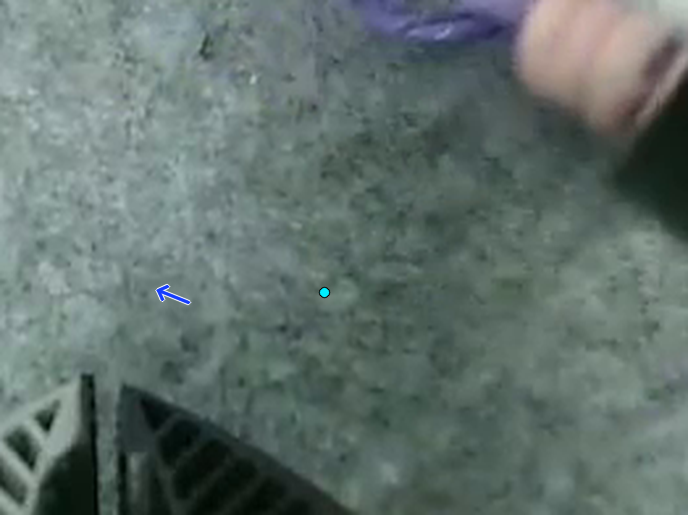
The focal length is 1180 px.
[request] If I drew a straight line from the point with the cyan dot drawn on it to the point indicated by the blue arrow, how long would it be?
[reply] 23 millimeters
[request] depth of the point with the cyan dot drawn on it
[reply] 165 millimeters
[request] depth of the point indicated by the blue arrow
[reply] 161 millimeters
